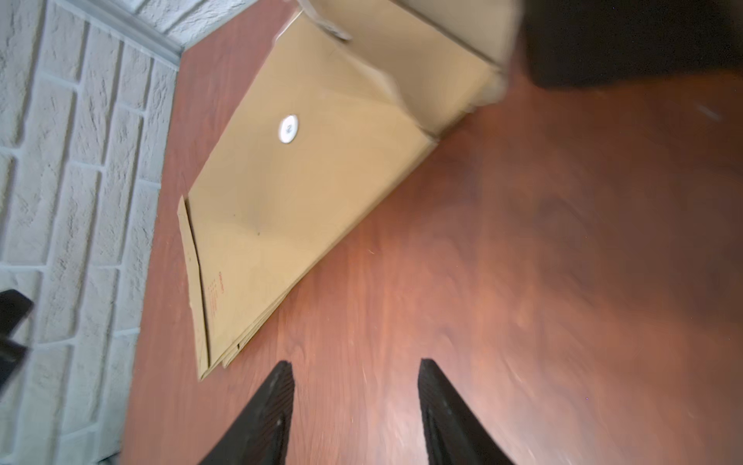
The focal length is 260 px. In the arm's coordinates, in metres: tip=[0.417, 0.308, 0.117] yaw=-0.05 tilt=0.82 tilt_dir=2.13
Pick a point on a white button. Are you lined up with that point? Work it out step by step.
White button: pixel (290, 123)
Spot straight below the gripper: (435, 332)
Offset right in the image ≈ -0.115 m
Offset up in the image ≈ 0.163 m
Image right, in the arm's axes = (cos(yaw), sin(yaw)) = (cos(-0.05), sin(-0.05)) = (0.999, -0.050)
Image up, in the arm's axes = (-sin(yaw), cos(yaw)) = (0.050, 0.999)
Move = offset right × image right + offset up × image up = -0.115 × (0.999, -0.050) + 0.163 × (0.050, 0.999) = (-0.107, 0.169) m
Target = tip + move = (0.417, 0.308) + (-0.107, 0.169) = (0.310, 0.477) m
Length of the move = √((-0.107)² + 0.169²) = 0.200 m
Lined up (within 0.02 m)? 0.200 ≥ 0.02, so no
